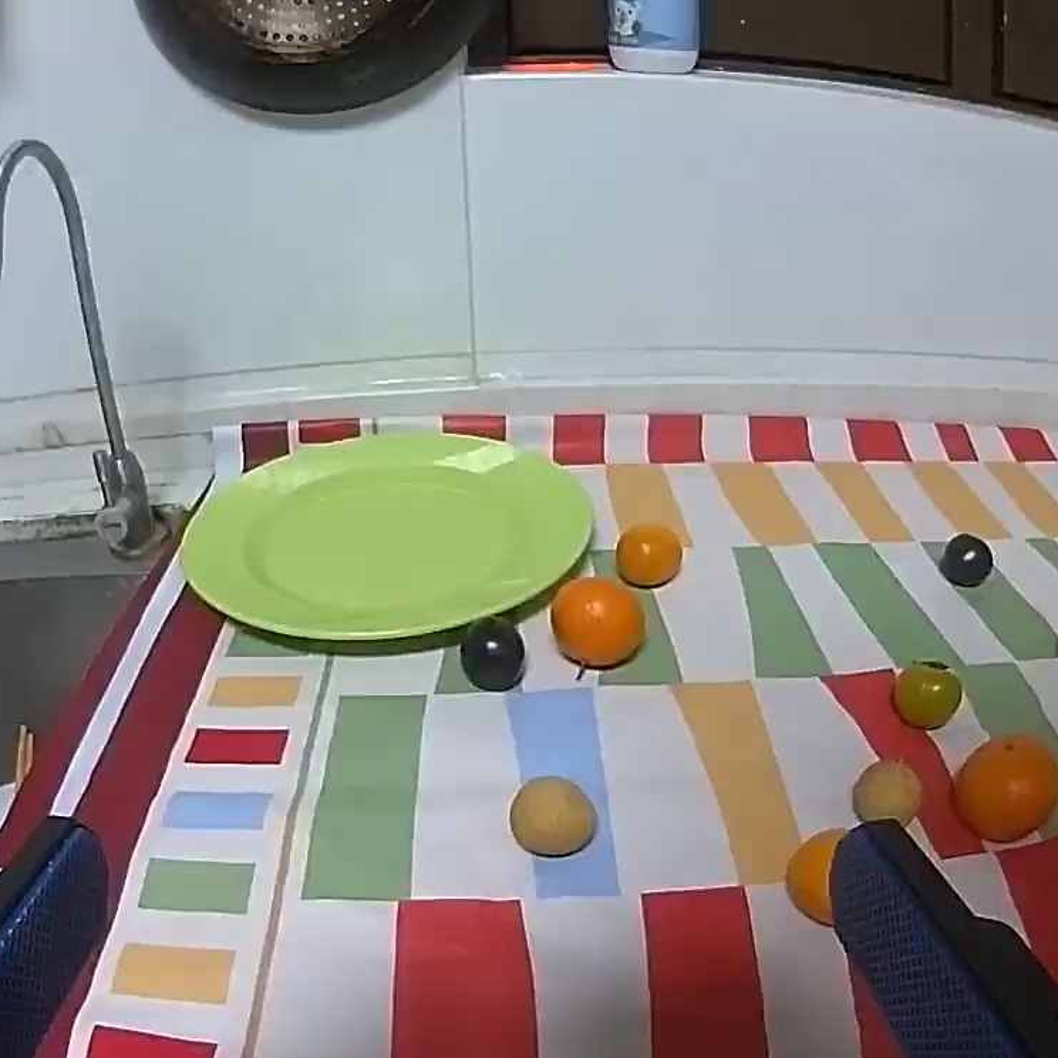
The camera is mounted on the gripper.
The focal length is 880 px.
how wide the smaller orange at (593, 615) is? Report lengths in cm. Leave out the unit.

3.9

How far is the green plate from me, looking through this camera? Report lengths in cm. Leave out the unit.

47.5

Estimate how far from the lens the smaller orange at (593, 615) is. Report lengths in cm. Leave out the unit.

35.8

